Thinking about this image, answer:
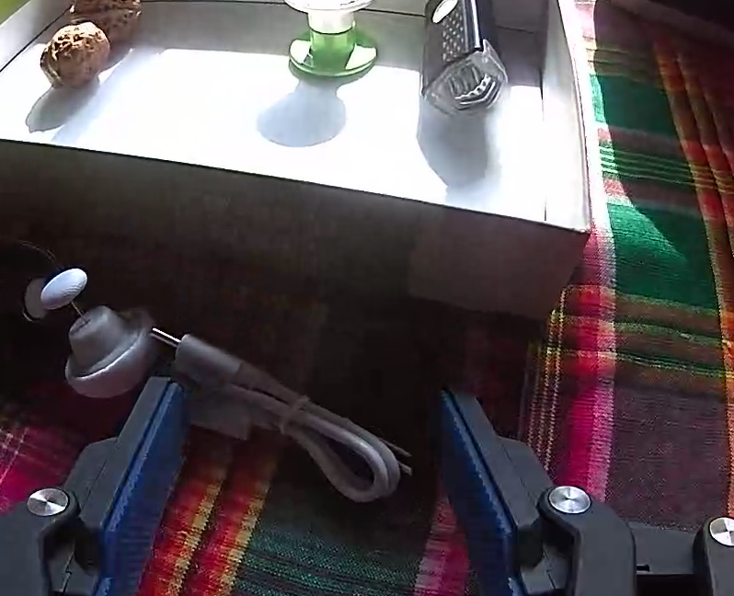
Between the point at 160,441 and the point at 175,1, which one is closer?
the point at 160,441

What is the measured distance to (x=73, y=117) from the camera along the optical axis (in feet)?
0.611

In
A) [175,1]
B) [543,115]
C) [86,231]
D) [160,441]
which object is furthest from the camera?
[175,1]

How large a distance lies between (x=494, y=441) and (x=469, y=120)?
4.73 inches

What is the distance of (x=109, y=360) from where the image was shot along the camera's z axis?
0.382 feet

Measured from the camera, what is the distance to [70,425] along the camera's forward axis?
0.124 m

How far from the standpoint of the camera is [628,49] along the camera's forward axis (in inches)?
8.64

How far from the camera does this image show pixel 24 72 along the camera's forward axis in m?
0.205

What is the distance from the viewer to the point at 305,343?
13.9 cm

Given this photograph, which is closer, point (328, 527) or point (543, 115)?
point (328, 527)

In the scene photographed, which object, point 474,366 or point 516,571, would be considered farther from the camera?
point 474,366

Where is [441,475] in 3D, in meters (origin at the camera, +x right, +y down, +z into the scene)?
(0.017, 0.040, 0.122)

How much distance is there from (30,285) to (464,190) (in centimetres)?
12.3

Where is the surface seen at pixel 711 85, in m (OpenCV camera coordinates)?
(0.159, -0.090, 0.208)

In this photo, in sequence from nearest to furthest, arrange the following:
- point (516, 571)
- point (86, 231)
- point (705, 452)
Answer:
1. point (516, 571)
2. point (705, 452)
3. point (86, 231)

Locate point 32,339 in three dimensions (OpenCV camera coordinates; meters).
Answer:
(-0.081, 0.012, 0.121)

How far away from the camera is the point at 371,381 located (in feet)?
0.440

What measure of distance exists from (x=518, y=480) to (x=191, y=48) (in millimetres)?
204

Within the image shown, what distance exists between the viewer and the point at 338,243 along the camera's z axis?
0.131m

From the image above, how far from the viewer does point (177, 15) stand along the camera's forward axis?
0.740ft

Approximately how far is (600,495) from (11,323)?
0.484 feet

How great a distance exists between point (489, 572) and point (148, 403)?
0.069 metres

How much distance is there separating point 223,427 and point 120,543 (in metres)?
0.050
